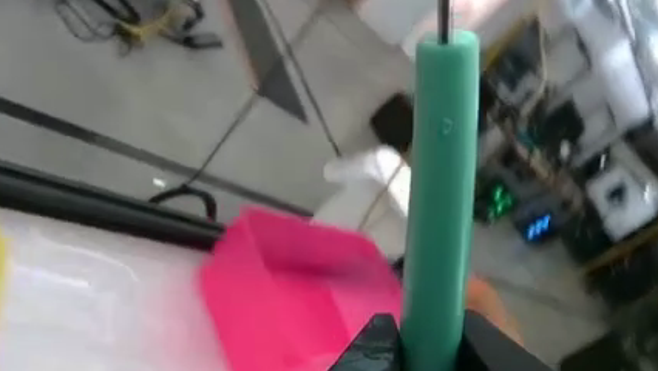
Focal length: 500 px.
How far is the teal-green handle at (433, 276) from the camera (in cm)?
9.2
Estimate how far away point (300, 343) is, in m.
0.43
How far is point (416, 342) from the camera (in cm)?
9.1
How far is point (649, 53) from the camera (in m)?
4.44
